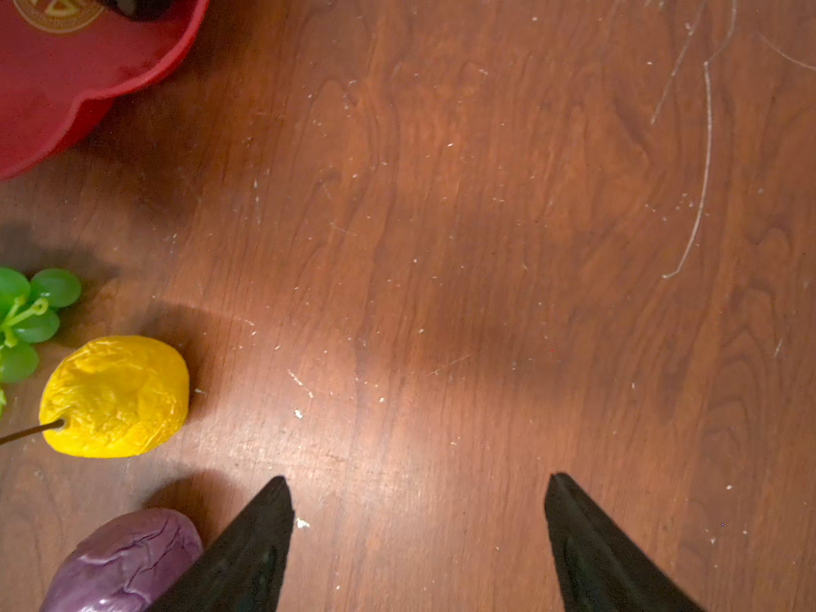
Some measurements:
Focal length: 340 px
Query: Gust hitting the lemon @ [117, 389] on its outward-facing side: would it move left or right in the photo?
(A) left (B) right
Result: (B)
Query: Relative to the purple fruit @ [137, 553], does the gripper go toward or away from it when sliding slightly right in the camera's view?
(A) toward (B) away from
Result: (B)
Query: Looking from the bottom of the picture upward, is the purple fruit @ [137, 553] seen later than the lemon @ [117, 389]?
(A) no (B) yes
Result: (A)
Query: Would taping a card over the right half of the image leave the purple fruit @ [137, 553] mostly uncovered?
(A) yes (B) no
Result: (A)
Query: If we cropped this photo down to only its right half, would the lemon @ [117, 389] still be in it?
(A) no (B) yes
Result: (A)
